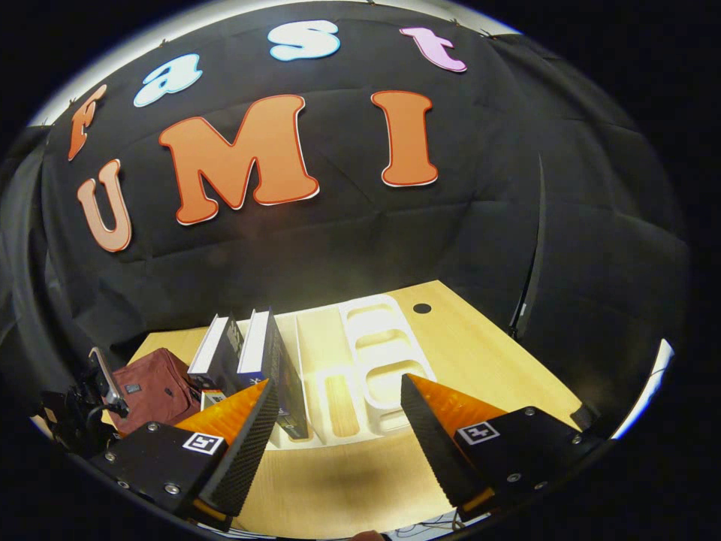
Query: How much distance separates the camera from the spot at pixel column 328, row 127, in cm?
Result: 42.6 cm
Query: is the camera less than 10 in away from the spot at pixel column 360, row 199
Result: no
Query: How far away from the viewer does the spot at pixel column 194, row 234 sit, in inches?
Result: 18.7 in
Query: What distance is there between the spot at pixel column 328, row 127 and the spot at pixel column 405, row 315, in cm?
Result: 57.6 cm
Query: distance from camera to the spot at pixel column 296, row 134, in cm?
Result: 41.4 cm
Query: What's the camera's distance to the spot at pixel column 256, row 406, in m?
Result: 0.098 m
